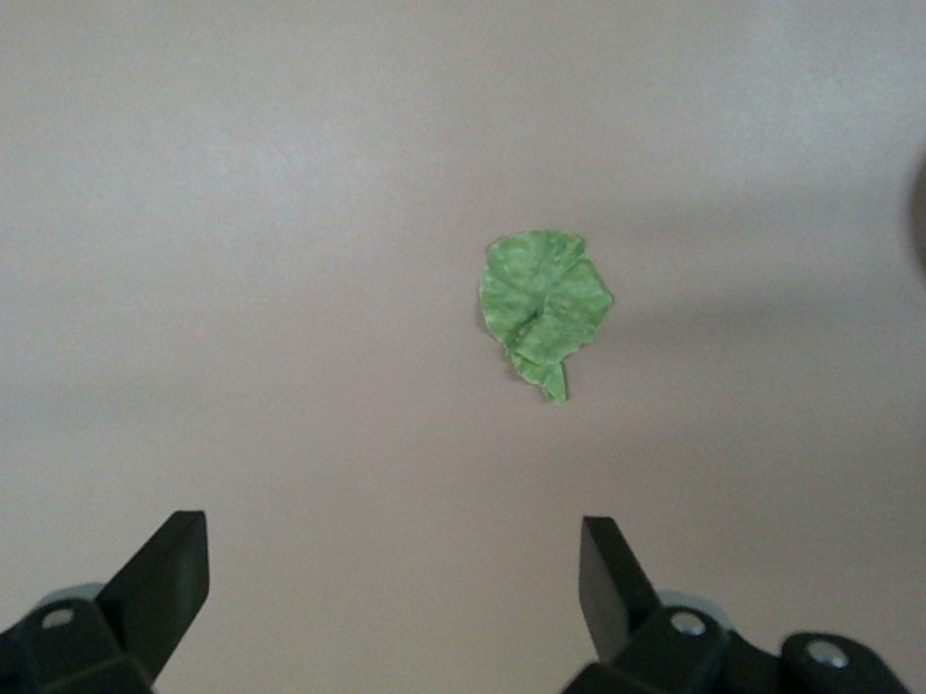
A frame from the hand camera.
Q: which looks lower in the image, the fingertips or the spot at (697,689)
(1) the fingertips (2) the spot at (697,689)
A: 2
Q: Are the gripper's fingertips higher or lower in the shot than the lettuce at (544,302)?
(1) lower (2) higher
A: 1
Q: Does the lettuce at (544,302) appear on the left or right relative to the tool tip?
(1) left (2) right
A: 2
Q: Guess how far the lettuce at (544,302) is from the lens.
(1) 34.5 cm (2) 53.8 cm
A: 2
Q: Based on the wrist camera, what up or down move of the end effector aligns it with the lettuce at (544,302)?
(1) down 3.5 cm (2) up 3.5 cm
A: 2
